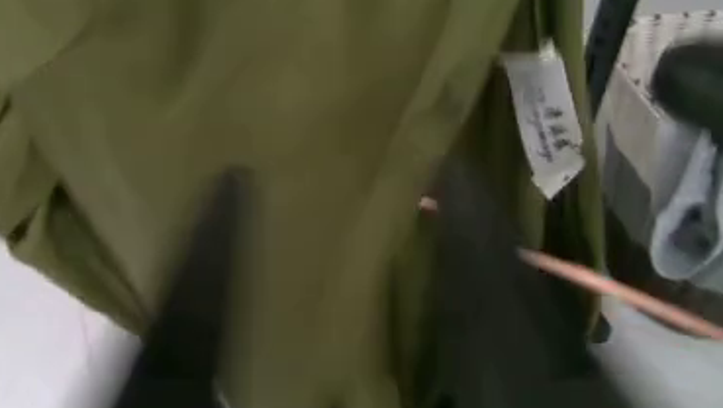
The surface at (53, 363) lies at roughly 1.2 metres from the camera.
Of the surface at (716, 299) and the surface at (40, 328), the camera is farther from the surface at (40, 328).
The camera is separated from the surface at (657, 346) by 1.2 metres.
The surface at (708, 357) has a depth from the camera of 1.2 metres.
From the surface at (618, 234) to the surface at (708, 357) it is 0.3 metres.
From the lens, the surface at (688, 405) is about 1.2 metres away.
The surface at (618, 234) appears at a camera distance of 1.1 metres.
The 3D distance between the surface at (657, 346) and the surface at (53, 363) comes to 1.2 metres.
